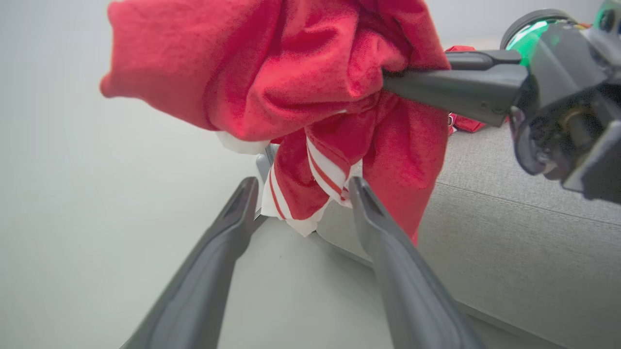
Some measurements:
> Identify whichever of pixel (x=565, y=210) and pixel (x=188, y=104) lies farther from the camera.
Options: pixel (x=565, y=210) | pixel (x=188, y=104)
pixel (x=565, y=210)
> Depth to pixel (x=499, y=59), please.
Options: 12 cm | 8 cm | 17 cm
12 cm
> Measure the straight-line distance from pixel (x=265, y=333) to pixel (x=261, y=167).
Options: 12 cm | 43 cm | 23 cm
43 cm
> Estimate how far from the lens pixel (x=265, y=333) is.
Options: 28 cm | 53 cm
53 cm
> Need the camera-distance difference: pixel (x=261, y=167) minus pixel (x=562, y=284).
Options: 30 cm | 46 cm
46 cm
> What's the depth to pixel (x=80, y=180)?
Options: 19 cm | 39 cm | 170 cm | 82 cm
39 cm
